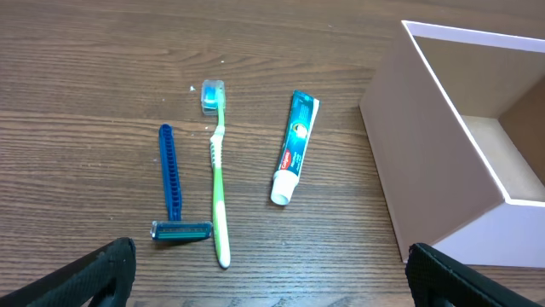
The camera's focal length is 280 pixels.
To grab the green toothbrush at (219, 188), do I steer left or right?
left
Based on this wrist cam shot, is the teal toothpaste tube at (295, 145) left of where the TCP is now?
no
Would lining up on the blue razor at (172, 188) mean heading right?
no
